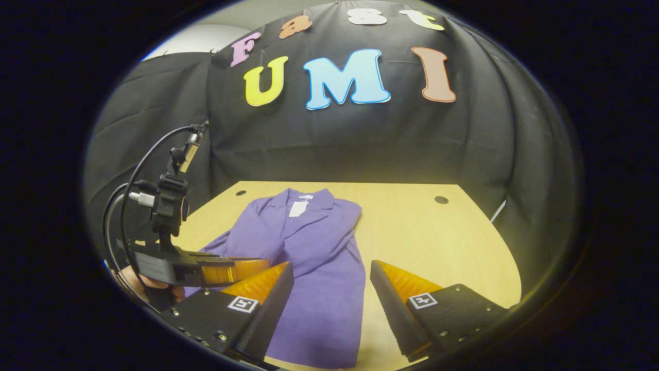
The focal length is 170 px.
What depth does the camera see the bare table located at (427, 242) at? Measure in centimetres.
33 centimetres.
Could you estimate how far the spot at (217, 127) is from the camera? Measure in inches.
About 33 inches from the camera.
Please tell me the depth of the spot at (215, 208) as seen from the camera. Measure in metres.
Approximately 0.56 metres.
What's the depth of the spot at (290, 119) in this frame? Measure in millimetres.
It's 687 millimetres away.
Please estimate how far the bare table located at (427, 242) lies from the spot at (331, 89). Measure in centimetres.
Roughly 69 centimetres in a straight line.
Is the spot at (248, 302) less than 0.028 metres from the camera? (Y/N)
N
